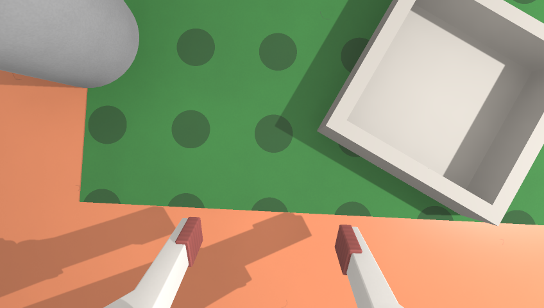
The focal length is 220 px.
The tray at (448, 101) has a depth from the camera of 12.3 cm.
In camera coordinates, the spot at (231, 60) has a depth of 12.5 cm.
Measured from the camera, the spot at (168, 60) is 12.5 cm away.
